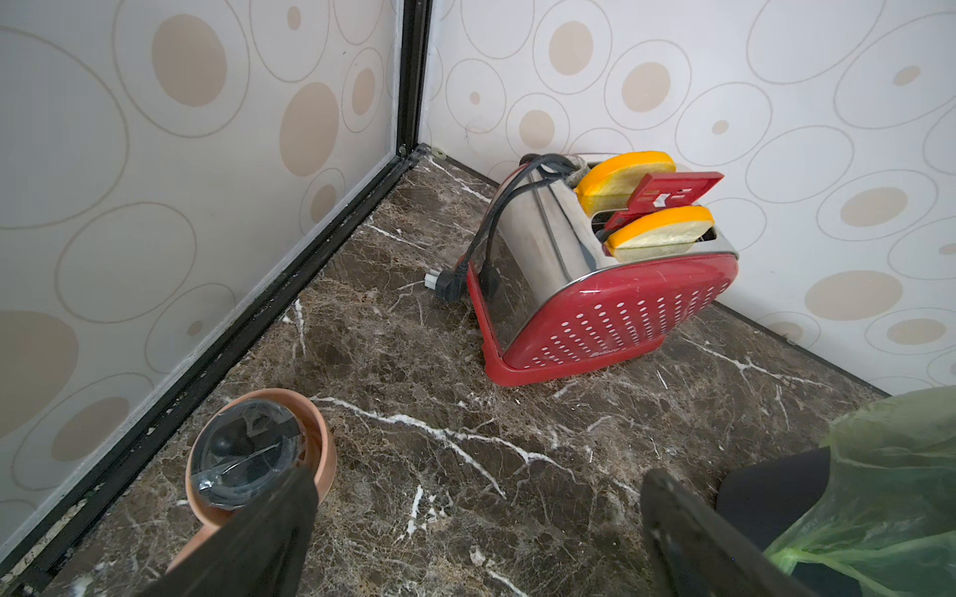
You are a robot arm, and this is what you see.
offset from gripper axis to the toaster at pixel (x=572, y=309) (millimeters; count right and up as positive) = [84, -49]
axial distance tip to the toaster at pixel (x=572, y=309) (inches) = 7.4
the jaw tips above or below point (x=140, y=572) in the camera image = above
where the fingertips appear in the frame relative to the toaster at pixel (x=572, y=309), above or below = below
